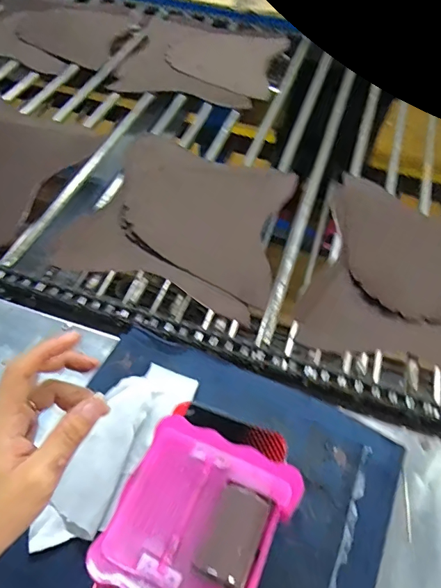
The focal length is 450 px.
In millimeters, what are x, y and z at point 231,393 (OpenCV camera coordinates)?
(11, 101, 452)

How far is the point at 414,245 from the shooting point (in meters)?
0.656

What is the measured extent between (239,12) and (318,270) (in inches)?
28.94

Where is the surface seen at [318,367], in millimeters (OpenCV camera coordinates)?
(111, 83, 507)

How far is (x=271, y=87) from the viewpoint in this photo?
33.37 inches

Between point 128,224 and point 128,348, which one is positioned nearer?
point 128,348

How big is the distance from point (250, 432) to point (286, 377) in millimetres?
166

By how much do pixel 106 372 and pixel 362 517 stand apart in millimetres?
280

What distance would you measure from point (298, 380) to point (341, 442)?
8.8 cm

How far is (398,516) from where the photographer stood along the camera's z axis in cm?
40.3

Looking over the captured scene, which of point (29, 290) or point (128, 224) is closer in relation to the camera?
point (29, 290)

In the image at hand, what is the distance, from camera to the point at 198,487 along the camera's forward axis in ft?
0.941

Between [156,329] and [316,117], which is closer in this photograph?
[156,329]

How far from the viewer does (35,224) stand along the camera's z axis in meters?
0.618

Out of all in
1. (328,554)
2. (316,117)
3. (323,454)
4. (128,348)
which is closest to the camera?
(328,554)

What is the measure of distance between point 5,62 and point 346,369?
32.55 inches

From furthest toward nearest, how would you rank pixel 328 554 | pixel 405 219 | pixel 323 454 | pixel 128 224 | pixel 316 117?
pixel 316 117, pixel 405 219, pixel 128 224, pixel 323 454, pixel 328 554

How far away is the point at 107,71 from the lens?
2.781 ft

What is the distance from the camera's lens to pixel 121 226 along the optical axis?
1.988 feet

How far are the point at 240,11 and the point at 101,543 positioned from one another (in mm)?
1084

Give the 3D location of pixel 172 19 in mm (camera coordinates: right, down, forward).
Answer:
(-106, -608, 988)

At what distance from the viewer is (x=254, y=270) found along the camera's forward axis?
595 millimetres

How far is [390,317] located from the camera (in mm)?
551
